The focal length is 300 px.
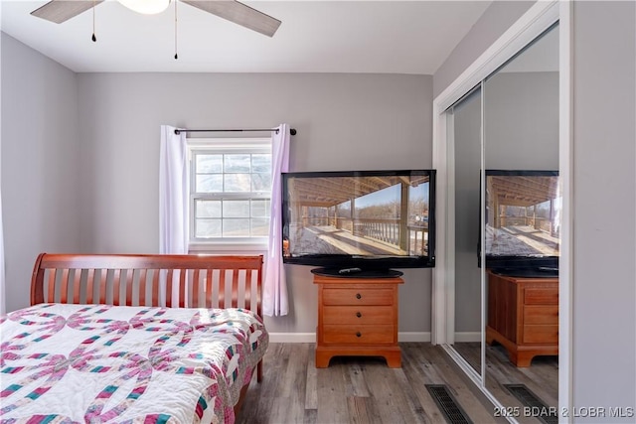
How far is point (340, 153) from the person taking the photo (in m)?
2.86

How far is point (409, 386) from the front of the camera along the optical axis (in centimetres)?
214

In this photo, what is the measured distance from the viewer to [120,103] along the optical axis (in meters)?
2.88

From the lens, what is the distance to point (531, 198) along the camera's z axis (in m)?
1.55

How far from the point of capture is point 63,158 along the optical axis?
272cm

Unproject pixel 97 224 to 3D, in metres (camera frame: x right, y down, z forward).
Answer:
(-2.16, 0.13, 2.90)

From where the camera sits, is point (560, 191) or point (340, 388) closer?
point (560, 191)

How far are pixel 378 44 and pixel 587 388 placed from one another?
2417mm

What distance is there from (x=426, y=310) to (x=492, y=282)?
1.05m

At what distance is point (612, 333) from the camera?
41.3 inches

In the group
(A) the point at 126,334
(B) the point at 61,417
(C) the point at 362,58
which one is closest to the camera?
(B) the point at 61,417

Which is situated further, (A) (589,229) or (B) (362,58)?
(B) (362,58)

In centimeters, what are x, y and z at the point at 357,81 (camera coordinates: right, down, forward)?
(38, -125, 284)

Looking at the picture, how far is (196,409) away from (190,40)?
2468 mm

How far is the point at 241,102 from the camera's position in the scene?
286 centimetres

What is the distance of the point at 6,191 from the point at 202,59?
1828mm

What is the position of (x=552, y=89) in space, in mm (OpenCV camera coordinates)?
(1087, -568, 1370)

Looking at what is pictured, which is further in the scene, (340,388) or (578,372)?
(340,388)

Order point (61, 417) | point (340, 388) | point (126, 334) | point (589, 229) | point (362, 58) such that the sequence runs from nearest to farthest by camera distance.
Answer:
point (61, 417)
point (589, 229)
point (126, 334)
point (340, 388)
point (362, 58)

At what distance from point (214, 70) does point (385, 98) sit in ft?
5.45

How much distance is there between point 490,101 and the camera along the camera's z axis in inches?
76.7

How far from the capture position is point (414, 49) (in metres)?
2.41

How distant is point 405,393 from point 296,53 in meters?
2.75
